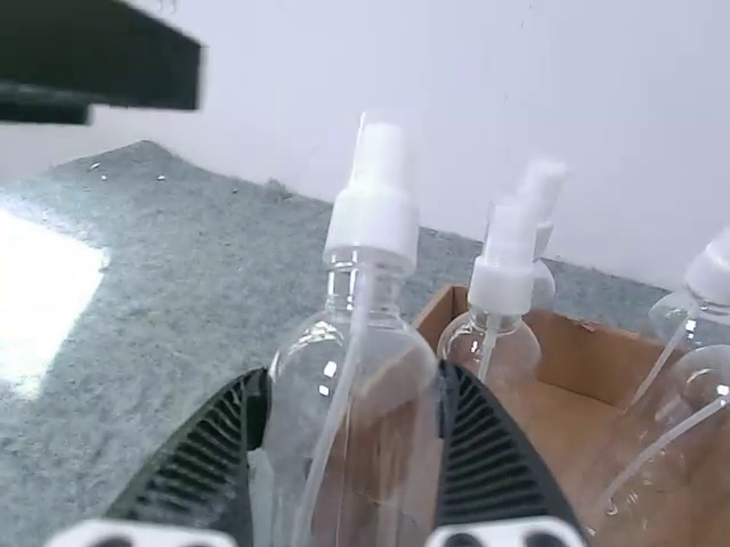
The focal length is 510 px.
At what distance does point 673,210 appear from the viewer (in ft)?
1.240

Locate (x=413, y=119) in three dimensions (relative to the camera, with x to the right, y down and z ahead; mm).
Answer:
(32, -136, 449)

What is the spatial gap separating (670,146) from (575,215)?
0.269ft

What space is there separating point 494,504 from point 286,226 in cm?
41.9

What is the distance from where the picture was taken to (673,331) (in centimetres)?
22.1

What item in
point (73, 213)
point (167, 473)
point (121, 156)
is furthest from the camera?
point (121, 156)

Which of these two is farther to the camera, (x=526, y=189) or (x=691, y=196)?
(x=691, y=196)

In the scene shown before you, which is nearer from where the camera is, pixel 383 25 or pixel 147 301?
pixel 147 301

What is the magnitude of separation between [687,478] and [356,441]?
0.670 feet

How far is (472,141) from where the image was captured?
43.1cm

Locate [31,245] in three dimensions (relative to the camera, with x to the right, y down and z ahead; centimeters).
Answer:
(-29.6, -2.5, 44.4)

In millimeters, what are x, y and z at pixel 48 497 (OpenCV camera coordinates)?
(-153, 104, 240)

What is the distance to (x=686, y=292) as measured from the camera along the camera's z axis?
0.211 m

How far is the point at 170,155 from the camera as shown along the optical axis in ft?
2.061

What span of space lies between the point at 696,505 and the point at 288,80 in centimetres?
45.6

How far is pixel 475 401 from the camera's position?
107mm

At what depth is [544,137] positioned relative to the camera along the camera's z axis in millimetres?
401

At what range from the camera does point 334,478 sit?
115 mm

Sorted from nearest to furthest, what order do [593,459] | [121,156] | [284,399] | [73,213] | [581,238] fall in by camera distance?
[284,399] < [593,459] < [581,238] < [73,213] < [121,156]

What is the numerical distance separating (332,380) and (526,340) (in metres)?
0.105

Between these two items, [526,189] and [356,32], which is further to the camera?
[356,32]

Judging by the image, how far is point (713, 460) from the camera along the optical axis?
220mm

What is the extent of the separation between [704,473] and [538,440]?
74 mm
